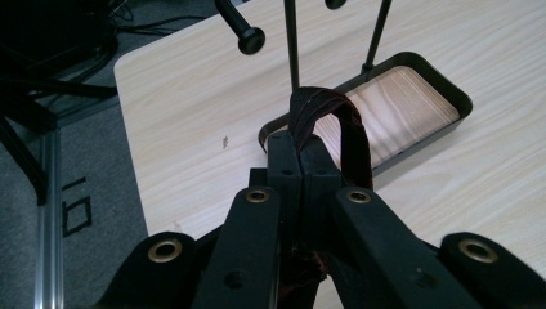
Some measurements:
Measure the straight-line distance from the spot at (70, 282) to the spot at (428, 76). In cm, please. Return JSON.
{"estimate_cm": 117.7}
In terms of depth, which comes first from the camera: the spot at (216, 81) or the spot at (70, 282)? Return JSON.
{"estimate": "spot at (216, 81)"}
Range to the spot at (115, 112)? In cm, please. Return JSON.
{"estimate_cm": 122.5}
Depth comparison between the spot at (278, 113) and the spot at (106, 103): which is farther? Return JSON.
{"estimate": "spot at (106, 103)"}
Depth ordering question: the spot at (428, 76) in front of the spot at (113, 134) relative to the camera? Return JSON.
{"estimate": true}
distance the spot at (278, 113) and the spot at (115, 112)
In cm, please. Return JSON.
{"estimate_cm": 114.3}
